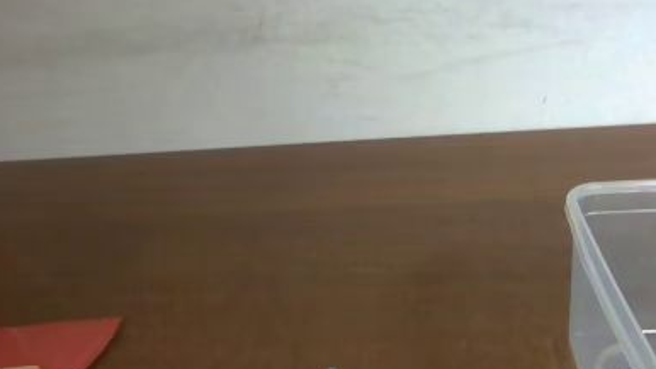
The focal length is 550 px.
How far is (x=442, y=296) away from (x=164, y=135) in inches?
16.58

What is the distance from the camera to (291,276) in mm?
418

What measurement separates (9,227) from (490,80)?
510 mm

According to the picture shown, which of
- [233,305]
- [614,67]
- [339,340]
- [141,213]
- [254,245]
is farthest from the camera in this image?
[614,67]

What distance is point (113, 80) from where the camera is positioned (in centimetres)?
64.1

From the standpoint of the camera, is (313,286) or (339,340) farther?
(313,286)

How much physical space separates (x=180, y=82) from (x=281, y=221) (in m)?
0.239

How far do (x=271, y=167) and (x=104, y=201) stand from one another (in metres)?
0.173

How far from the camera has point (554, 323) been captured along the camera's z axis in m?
0.339

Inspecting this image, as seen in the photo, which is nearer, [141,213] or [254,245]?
[254,245]

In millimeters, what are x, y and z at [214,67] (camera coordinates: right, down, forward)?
(-124, -129, 621)

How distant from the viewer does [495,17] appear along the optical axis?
0.566 m

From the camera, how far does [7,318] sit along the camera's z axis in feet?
1.328

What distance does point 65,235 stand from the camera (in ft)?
1.677

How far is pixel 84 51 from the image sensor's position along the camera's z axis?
62.9cm

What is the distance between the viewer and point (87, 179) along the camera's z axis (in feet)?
2.050

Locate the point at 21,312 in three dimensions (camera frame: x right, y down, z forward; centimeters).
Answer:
(-22.8, 9.5, 41.2)

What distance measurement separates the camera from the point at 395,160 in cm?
58.4

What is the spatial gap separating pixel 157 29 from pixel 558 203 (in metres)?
0.447

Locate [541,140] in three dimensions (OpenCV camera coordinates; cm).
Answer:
(23.2, -4.8, 59.4)

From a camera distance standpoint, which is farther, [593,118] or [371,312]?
[593,118]

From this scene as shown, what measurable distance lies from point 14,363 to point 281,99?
1.237ft

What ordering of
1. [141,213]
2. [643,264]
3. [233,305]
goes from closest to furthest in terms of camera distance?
[643,264], [233,305], [141,213]
